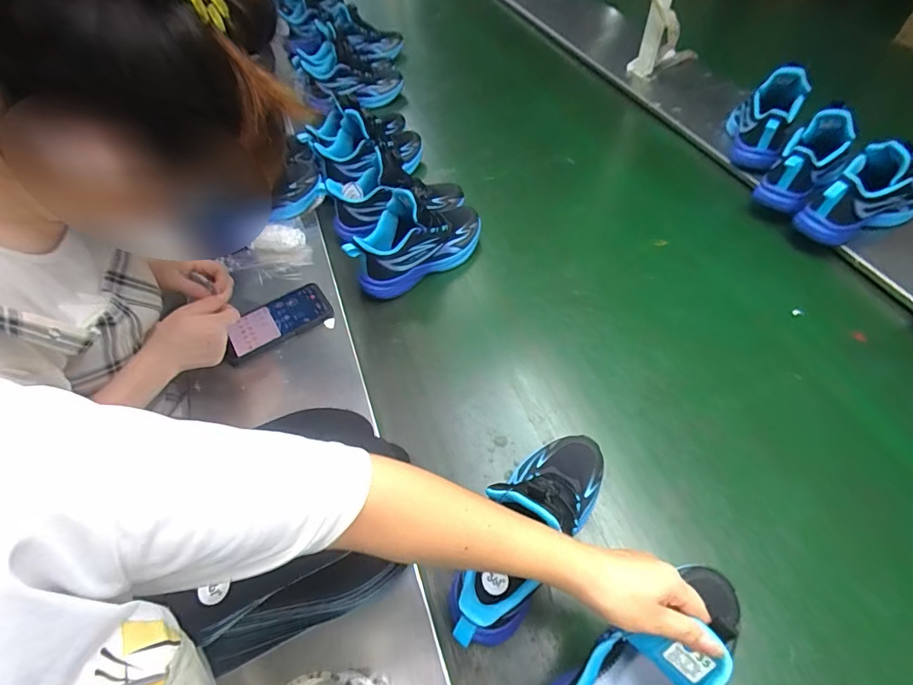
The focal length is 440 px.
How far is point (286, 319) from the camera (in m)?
0.66
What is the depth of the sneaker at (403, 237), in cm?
71.9
